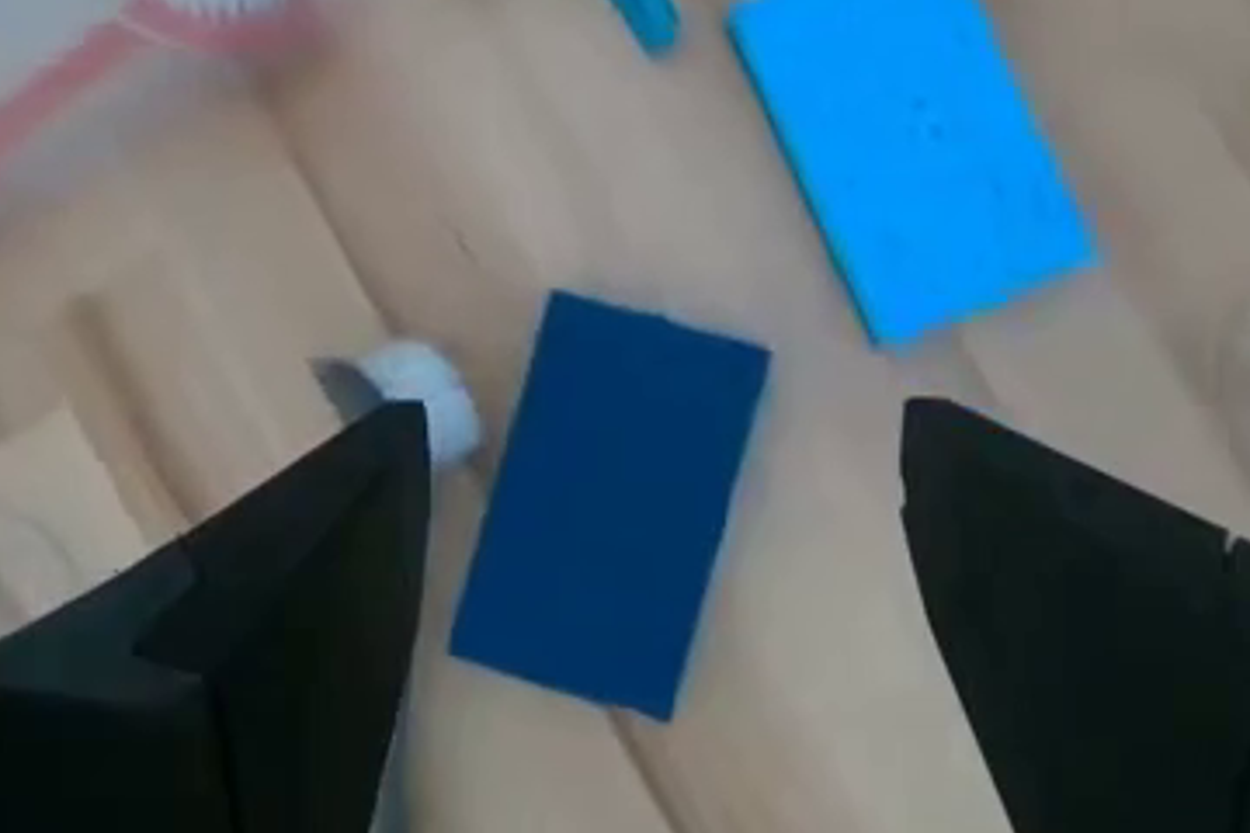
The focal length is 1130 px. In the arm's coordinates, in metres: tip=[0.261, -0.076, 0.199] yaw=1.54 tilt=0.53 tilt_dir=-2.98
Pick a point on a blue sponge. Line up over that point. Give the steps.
Blue sponge: pixel (866, 46)
Where the gripper would land: (695, 461)
Gap right in the picture ~ 0.050 m
Gap up in the picture ~ 0.113 m
Picture right, in the arm's axes = (cos(yaw), sin(yaw)) = (cos(1.54), sin(1.54)) = (0.031, 1.000)
Picture up, in the arm's axes = (-sin(yaw), cos(yaw)) = (-1.000, 0.031)
Move = gap right * picture right + gap up * picture up = 0.050 * (0.031, 1.000) + 0.113 * (-1.000, 0.031) = (-0.111, 0.054) m
Target = tip + move = (0.261, -0.076) + (-0.111, 0.054) = (0.150, -0.022) m
Distance to move = sqrt((-0.111)**2 + 0.054**2) = 0.123 m
Lined up before moving (within 0.02 m)? 0.123 >= 0.02, so no
